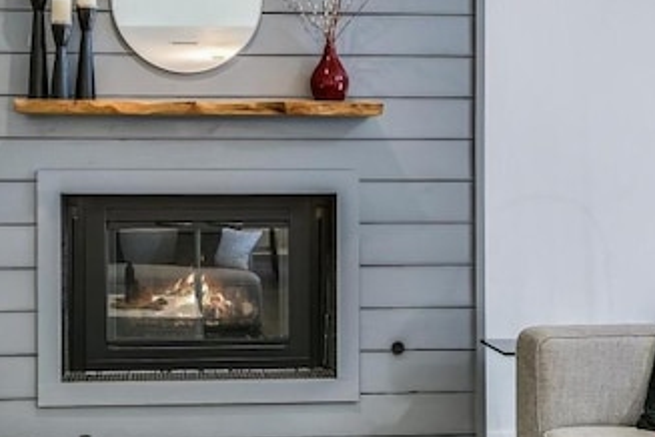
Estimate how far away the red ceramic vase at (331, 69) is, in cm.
341.8
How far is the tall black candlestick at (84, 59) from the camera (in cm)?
337.9
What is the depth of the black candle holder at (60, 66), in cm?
334.6
